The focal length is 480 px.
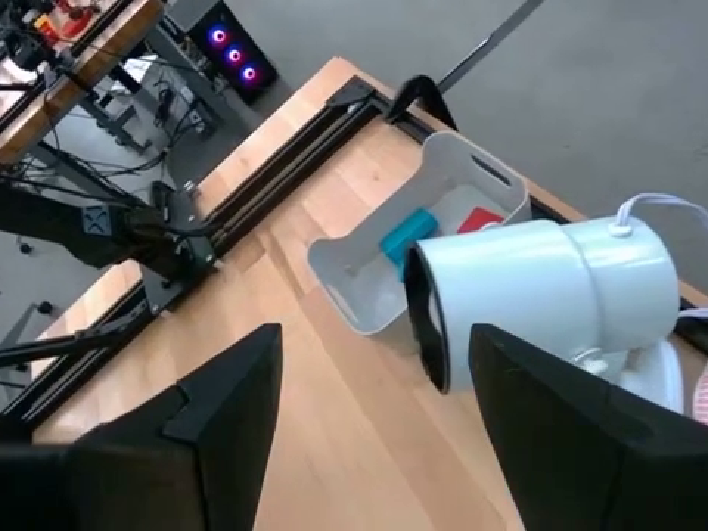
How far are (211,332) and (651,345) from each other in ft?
1.61

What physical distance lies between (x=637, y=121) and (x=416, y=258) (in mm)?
1421

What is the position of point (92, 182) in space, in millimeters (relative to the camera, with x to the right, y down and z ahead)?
(-1012, -322, 1802)

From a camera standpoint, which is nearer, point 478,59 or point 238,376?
point 238,376

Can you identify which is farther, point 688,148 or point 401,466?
point 688,148

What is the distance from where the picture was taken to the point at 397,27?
2.28 meters

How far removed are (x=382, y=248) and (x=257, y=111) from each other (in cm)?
223.3

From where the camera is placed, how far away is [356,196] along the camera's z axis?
2.012 feet

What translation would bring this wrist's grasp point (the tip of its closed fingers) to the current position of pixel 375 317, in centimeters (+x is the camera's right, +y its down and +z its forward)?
(1.5, 3.7, 39.5)

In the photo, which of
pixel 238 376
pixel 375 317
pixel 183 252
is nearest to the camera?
pixel 238 376

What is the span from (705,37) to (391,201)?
1.53 meters

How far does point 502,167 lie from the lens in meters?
0.43

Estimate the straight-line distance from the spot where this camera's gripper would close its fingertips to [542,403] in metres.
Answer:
0.04

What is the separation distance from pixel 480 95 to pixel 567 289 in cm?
168.8

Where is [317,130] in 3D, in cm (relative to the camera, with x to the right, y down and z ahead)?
(-5.4, -19.8, 69.8)

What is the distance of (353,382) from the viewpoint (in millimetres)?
487

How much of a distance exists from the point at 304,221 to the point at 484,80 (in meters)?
1.47

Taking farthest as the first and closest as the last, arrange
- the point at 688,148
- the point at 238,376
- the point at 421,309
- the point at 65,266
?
the point at 65,266, the point at 688,148, the point at 421,309, the point at 238,376

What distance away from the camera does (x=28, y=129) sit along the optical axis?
1.57 m

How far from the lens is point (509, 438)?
0.290ft

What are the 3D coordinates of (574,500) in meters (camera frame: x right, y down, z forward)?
(0.032, 0.034, 0.070)

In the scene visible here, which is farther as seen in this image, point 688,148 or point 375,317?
point 688,148

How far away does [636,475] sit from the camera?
5.7 cm

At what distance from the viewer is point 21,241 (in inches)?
126.00

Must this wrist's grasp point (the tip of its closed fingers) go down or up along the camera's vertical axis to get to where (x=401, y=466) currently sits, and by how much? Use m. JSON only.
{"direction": "down", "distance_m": 0.159}

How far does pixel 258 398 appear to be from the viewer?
0.08 m

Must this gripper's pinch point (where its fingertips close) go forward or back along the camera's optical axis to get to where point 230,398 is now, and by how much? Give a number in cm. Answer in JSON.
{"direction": "back", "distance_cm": 4.0}
